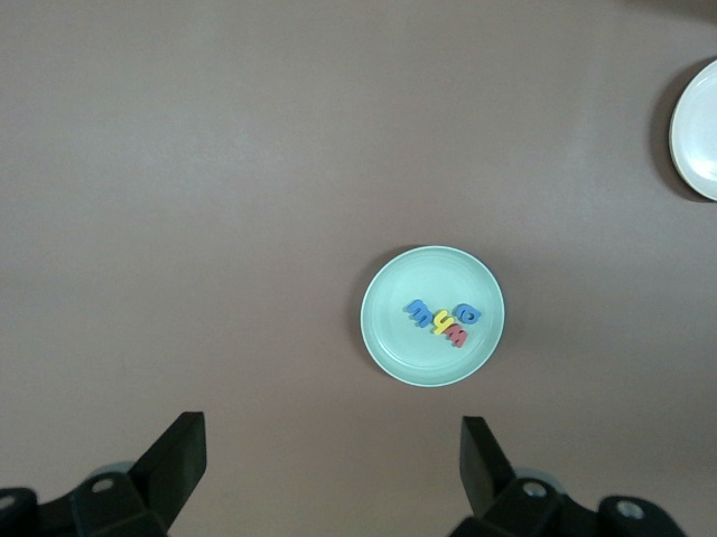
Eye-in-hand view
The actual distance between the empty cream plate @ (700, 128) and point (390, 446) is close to 633 mm.
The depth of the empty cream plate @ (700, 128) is 600 mm.
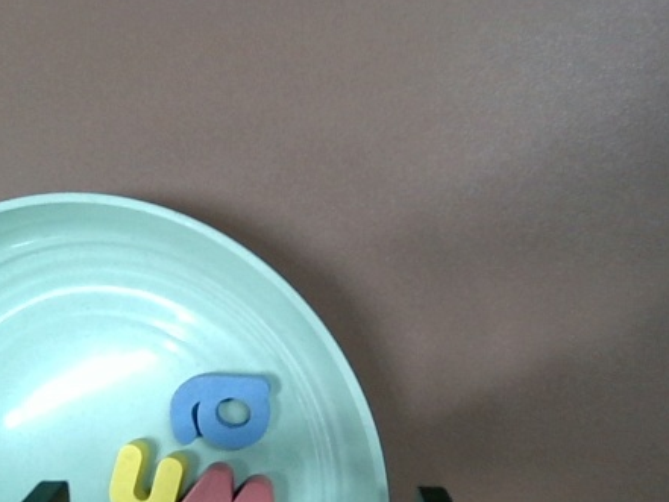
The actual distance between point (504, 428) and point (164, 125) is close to 156 mm.
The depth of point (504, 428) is 196 mm.
